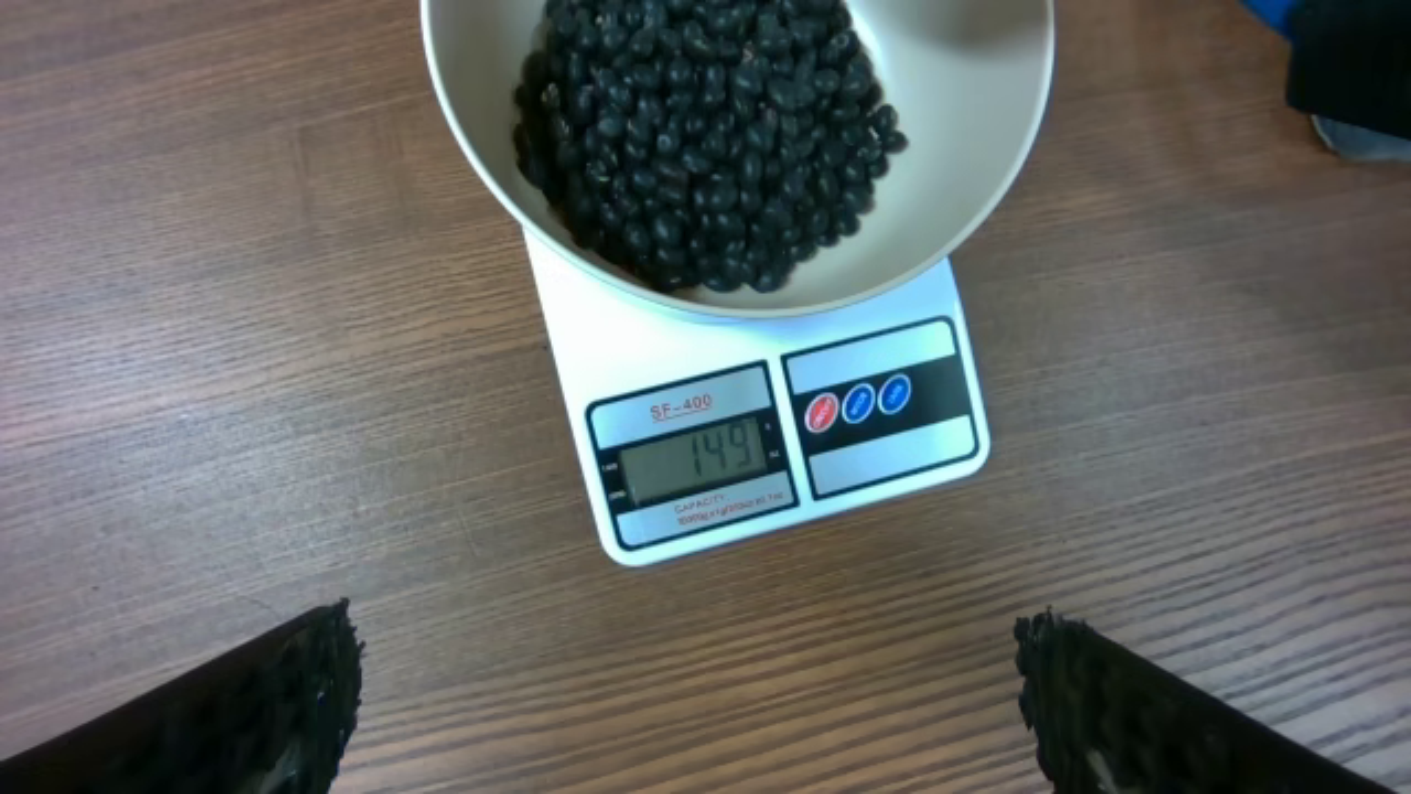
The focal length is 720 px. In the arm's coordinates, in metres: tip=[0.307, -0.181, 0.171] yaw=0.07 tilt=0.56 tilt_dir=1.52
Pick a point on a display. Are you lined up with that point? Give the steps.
Display: at (677, 464)
Where the gripper would land: (669, 537)
Error right in the image ≈ 0.002 m
Error up in the image ≈ 0.026 m
Image right, in the arm's axes = (cos(yaw), sin(yaw)) = (cos(0.07), sin(0.07)) = (0.998, 0.070)
Image up, in the arm's axes = (-sin(yaw), cos(yaw)) = (-0.070, 0.998)
Move = error right × image right + error up × image up = 0.002 × (0.998, 0.070) + 0.026 × (-0.070, 0.998) = (0.000, 0.026) m
Goal = tip + move = (0.307, -0.181) + (0.000, 0.026) = (0.307, -0.155) m
Length of the move = √(0.000² + 0.026²) = 0.026 m
Lined up (within 0.02 m)? 0.026 ≥ 0.02, so no
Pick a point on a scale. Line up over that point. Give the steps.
Scale: at (757, 422)
Where the gripper would land: (669, 537)
Error right in the image ≈ 0.031 m
Error up in the image ≈ 0.042 m
Image right, in the arm's axes = (cos(yaw), sin(yaw)) = (cos(0.07), sin(0.07)) = (0.998, 0.070)
Image up, in the arm's axes = (-sin(yaw), cos(yaw)) = (-0.070, 0.998)
Move = error right × image right + error up × image up = 0.031 × (0.998, 0.070) + 0.042 × (-0.070, 0.998) = (0.028, 0.044) m
Goal = tip + move = (0.307, -0.181) + (0.028, 0.044) = (0.335, -0.137) m
Length of the move = √(0.028² + 0.044²) = 0.052 m
Already lined up (within 0.02 m)? 0.052 ≥ 0.02, so no
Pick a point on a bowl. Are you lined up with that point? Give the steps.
Bowl: at (962, 51)
Where the gripper would land: (669, 537)
Error right in the image ≈ 0.088 m
Error up in the image ≈ 0.157 m
Image right, in the arm's axes = (cos(yaw), sin(yaw)) = (cos(0.07), sin(0.07)) = (0.998, 0.070)
Image up, in the arm's axes = (-sin(yaw), cos(yaw)) = (-0.070, 0.998)
Move = error right × image right + error up × image up = 0.088 × (0.998, 0.070) + 0.157 × (-0.070, 0.998) = (0.077, 0.163) m
Goal = tip + move = (0.307, -0.181) + (0.077, 0.163) = (0.384, -0.018) m
Length of the move = √(0.077² + 0.163²) = 0.180 m
Lined up (within 0.02 m)? 0.180 ≥ 0.02, so no
